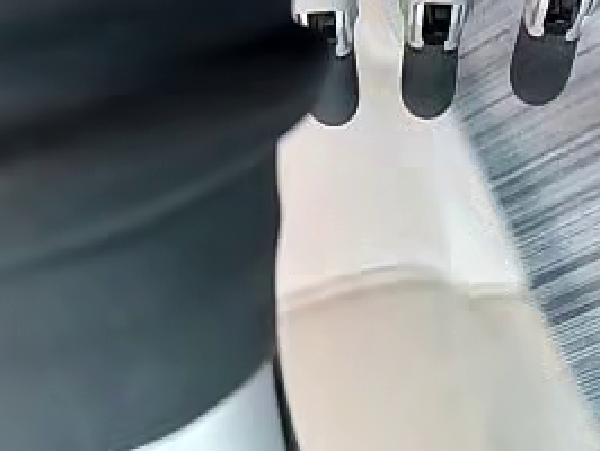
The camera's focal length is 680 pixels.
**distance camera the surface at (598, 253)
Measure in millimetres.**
569 mm or so.

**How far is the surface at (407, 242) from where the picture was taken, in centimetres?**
About 38.0 cm.

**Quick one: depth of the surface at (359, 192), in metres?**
Approximately 0.363 m.

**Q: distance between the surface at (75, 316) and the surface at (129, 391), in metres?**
They're about 0.010 m apart.

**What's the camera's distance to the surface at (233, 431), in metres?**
0.079 m or so.

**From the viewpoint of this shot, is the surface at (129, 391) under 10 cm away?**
Yes

